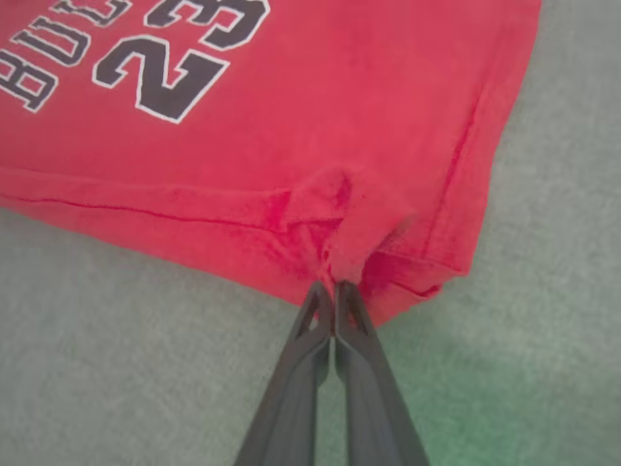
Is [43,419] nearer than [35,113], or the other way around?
[43,419]

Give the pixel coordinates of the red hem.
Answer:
(352,240)

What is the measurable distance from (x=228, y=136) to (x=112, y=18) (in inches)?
4.77

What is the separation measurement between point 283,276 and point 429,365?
0.064 metres

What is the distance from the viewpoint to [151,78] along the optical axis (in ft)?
0.556

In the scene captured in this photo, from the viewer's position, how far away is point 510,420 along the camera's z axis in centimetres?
10.6

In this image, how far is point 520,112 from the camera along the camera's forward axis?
0.486 feet

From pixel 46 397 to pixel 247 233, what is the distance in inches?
4.42

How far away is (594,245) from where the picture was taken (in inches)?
4.80

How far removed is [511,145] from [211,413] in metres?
0.170

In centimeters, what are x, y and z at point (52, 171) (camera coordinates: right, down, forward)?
(-12.6, -3.0, 15.8)

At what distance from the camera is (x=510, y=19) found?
0.153 meters

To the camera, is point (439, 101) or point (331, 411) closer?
point (331, 411)

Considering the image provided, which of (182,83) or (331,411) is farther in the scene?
(182,83)

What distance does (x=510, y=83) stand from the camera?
0.464 ft

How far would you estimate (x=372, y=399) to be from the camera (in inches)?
2.39

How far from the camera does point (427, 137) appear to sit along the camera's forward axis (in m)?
0.138

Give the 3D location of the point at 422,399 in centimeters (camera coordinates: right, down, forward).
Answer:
(4.0, 6.0, 11.2)
